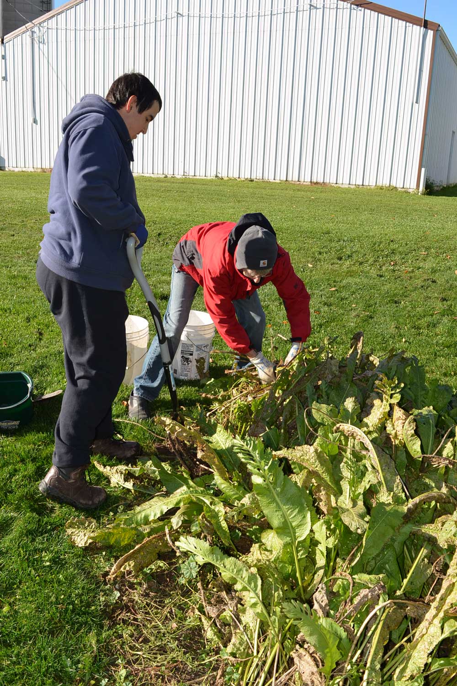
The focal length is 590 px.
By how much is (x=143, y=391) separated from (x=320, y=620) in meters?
2.40

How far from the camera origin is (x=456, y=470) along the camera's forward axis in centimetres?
264

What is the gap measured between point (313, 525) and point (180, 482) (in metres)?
0.78

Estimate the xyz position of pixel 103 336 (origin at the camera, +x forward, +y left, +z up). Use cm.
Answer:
(290, 61, 3)

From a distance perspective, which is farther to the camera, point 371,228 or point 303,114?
point 303,114

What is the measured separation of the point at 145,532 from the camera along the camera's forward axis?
272 centimetres

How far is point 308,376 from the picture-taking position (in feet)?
11.2

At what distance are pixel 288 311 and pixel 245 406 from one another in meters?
0.84

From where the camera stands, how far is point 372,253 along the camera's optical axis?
28.9 feet

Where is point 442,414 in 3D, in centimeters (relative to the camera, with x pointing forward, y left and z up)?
(318, -114, -38)

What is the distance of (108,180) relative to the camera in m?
2.66

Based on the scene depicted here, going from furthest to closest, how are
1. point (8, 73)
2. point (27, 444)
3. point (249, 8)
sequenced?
point (8, 73), point (249, 8), point (27, 444)

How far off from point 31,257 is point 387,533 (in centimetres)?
750

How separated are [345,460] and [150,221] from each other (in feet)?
27.4

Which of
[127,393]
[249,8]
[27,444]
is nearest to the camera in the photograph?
[27,444]

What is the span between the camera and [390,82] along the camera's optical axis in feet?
62.7

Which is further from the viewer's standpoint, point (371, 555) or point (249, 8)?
point (249, 8)

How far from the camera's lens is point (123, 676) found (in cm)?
223

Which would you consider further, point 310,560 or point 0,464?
point 0,464

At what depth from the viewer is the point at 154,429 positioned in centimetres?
395

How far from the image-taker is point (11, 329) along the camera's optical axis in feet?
18.5

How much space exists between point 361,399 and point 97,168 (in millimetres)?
1812

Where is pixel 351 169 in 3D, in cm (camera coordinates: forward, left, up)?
(2027, -418, 589)
